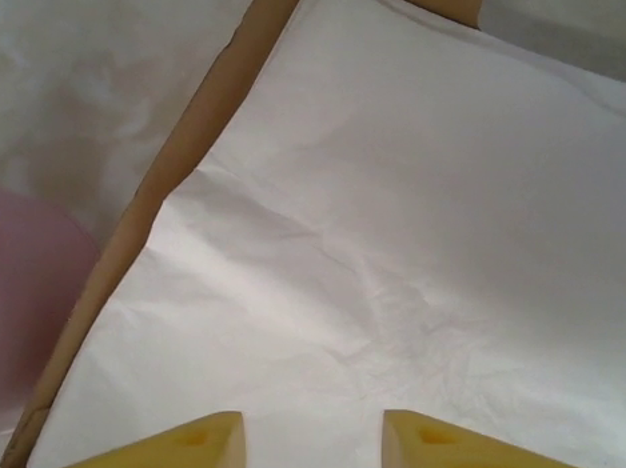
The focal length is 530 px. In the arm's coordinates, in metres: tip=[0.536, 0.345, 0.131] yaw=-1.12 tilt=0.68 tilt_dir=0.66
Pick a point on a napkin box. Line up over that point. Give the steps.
Napkin box: at (158, 186)
Where the gripper would land: (349, 399)
Error right in the picture ≈ -0.061 m
Error up in the picture ≈ 0.067 m
Picture right, in the arm's axes = (cos(yaw), sin(yaw)) = (cos(-1.12), sin(-1.12)) = (0.436, -0.900)
Picture up, in the arm's axes = (-sin(yaw), cos(yaw)) = (0.900, 0.436)
Move = error right · picture right + error up · picture up = -0.061 · (0.436, -0.900) + 0.067 · (0.900, 0.436) = (0.034, 0.084) m
Goal = tip + move = (0.536, 0.345) + (0.034, 0.084) = (0.570, 0.429) m
Length of the move = √(0.034² + 0.084²) = 0.091 m
Already lined up (within 0.02 m)? 0.091 ≥ 0.02, so no
